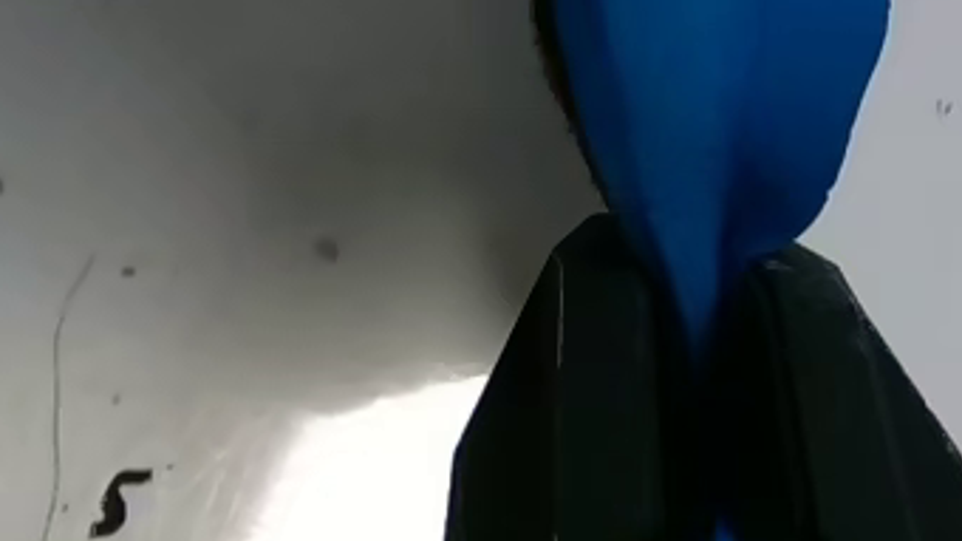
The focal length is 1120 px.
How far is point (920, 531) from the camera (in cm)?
7.7
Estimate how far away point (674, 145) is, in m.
0.107
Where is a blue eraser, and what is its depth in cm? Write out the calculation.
Location: (717, 55)
Edge pixels: (575, 127), (853, 127)
Size in pixels = 853 − 575 = 278 px
Actual size ≈ 2.9 cm
Depth = focal length × actual size / size in pixels = 1120 × 2.9 / 278 = 11.7 cm
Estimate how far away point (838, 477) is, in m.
0.080
